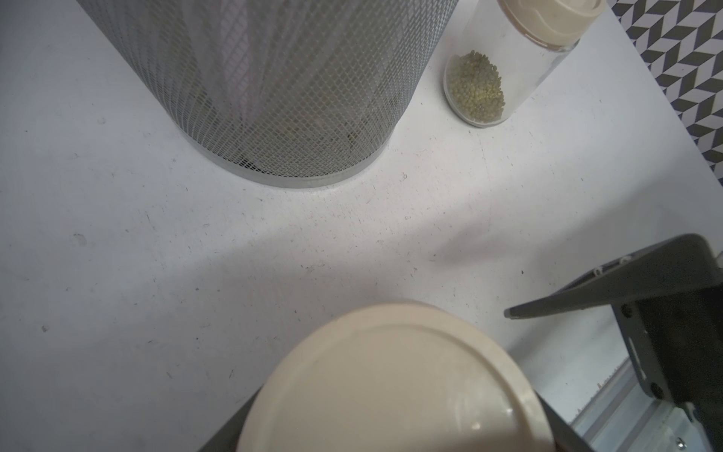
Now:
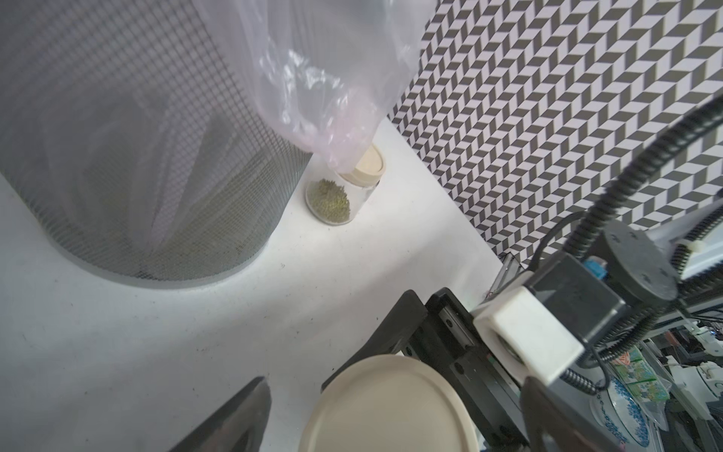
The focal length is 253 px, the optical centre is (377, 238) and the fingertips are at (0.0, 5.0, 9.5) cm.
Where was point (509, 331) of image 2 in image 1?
out of view
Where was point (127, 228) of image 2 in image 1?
[201, 74]
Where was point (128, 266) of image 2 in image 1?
[224, 145]
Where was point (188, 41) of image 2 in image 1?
out of view
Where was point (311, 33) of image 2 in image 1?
out of view
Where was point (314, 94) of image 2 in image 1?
out of view
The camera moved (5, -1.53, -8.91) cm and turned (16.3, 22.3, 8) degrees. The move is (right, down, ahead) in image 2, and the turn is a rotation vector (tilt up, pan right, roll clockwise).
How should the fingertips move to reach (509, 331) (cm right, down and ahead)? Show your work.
Same point in image 1: out of view, so can't triangulate
Depth: about 10.1 cm
Right of the camera: about 5.2 cm
Down from the camera: about 3.5 cm
Offset = (right, down, depth) - fingertips = (5.2, 3.5, 10.1) - (0.0, 5.0, 9.5) = (5.2, -1.5, 0.6) cm
Between the fingers? no
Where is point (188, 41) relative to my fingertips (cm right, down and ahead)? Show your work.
Same point in image 1: out of view, so can't triangulate
Depth: about 10.8 cm
Right of the camera: about -8.1 cm
Down from the camera: about -7.9 cm
Offset = (right, down, depth) - fingertips = (-8.1, -7.9, 10.8) - (0.0, 5.0, 9.5) = (-8.1, -12.9, 1.3) cm
Between the fingers? no
